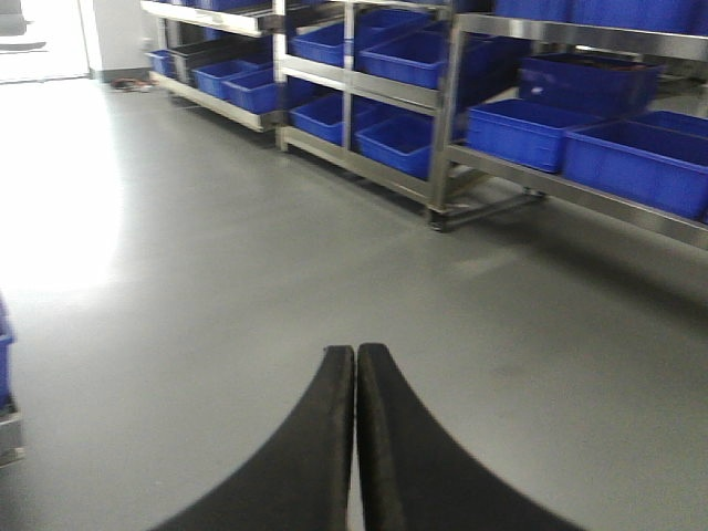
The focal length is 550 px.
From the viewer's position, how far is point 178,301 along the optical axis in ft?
6.14

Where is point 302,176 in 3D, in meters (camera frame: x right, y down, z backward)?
(-0.283, -0.394, -3.037)

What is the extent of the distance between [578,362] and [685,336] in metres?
0.43

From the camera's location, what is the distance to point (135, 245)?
225.7 cm

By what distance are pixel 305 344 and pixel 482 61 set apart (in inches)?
57.20

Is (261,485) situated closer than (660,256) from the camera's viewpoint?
Yes

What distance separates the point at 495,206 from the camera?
2.67m

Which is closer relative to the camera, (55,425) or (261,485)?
(261,485)

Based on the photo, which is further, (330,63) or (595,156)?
(330,63)

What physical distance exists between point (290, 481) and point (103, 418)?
149.2 centimetres

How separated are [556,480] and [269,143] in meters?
2.79

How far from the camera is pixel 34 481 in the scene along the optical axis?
1.20m

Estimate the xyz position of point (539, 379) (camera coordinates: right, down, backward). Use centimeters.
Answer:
(52.9, 37.8, -157.0)

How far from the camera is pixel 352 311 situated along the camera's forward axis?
184.7cm

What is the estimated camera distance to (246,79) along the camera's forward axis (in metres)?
3.49

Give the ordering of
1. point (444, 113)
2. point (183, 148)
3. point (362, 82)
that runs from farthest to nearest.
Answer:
point (183, 148) → point (362, 82) → point (444, 113)

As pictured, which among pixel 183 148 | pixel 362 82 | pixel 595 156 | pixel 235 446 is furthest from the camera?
pixel 183 148

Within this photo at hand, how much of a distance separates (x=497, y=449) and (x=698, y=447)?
0.50 meters

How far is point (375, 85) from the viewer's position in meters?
2.62

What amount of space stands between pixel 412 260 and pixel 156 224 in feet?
3.78

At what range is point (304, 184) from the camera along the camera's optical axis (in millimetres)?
2934

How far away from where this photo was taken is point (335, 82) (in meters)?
2.85

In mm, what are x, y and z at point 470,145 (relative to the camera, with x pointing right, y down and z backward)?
(481, -419, -2257)
